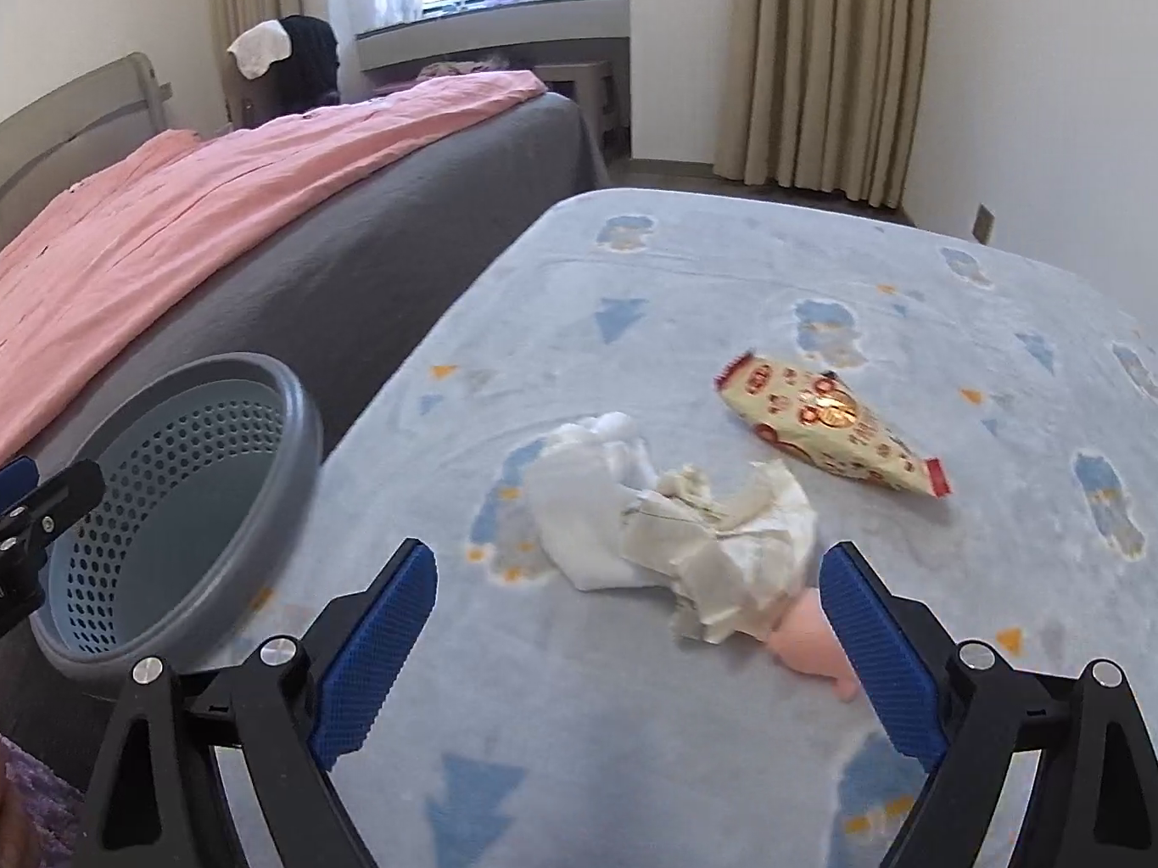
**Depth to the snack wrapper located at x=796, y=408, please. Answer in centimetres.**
I'd estimate 25.1cm.

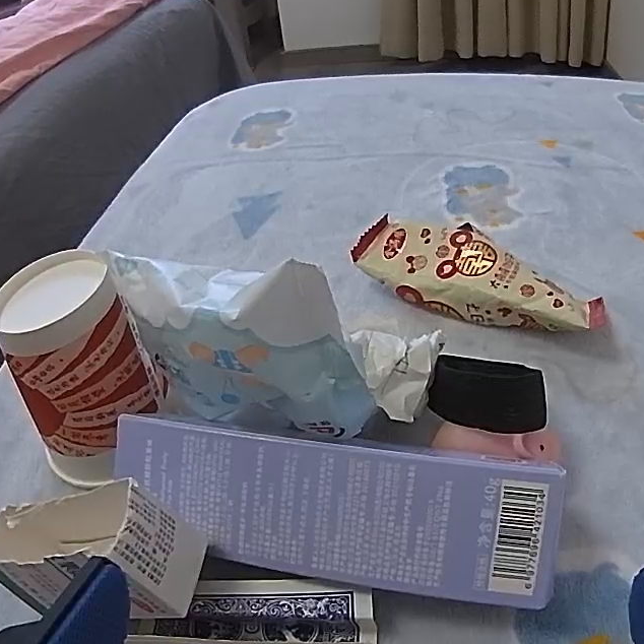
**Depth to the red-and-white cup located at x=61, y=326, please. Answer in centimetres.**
I'd estimate 20.1cm.

